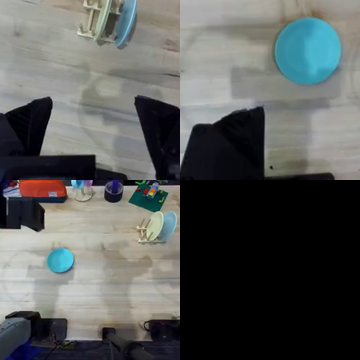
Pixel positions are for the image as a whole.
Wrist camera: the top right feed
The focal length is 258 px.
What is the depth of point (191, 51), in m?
0.447
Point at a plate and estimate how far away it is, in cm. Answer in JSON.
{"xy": [308, 49], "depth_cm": 45.0}
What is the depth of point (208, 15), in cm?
43.8
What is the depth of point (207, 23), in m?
0.440
